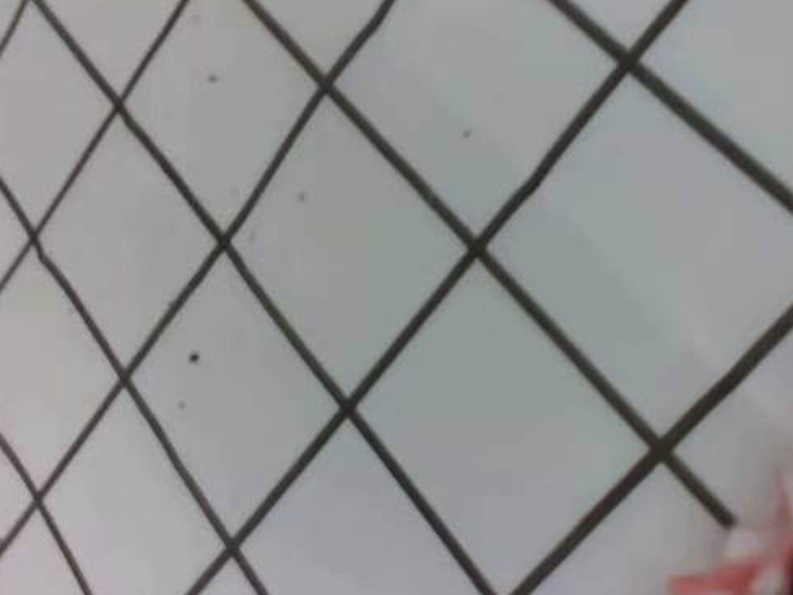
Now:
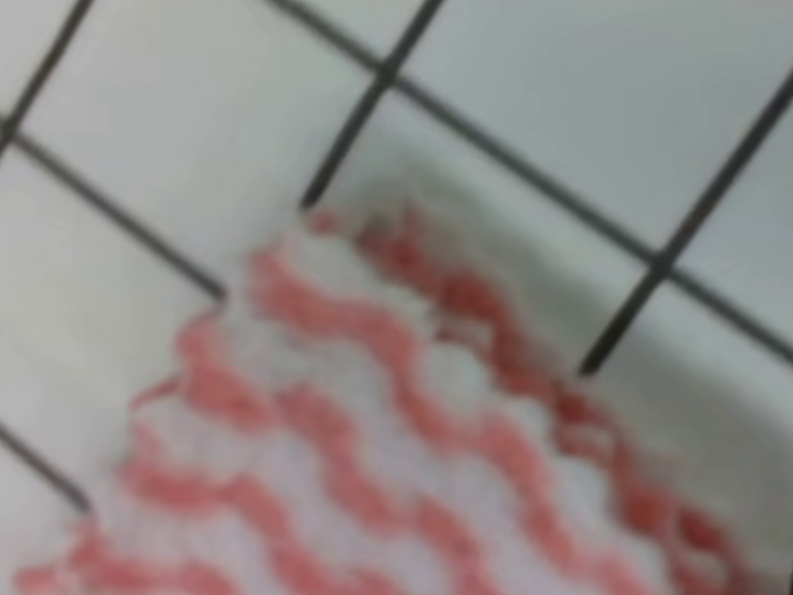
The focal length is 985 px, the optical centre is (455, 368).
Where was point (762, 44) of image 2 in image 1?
out of view
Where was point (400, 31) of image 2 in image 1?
out of view
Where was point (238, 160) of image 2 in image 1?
out of view
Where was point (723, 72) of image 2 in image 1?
out of view
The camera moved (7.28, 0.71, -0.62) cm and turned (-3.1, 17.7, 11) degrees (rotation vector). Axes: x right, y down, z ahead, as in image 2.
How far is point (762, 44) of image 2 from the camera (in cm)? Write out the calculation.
In image 1: out of view, so can't triangulate
Depth by eye ≈ 13.2 cm
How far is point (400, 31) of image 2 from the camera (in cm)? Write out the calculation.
In image 1: out of view, so can't triangulate
Depth by eye ≈ 14.4 cm
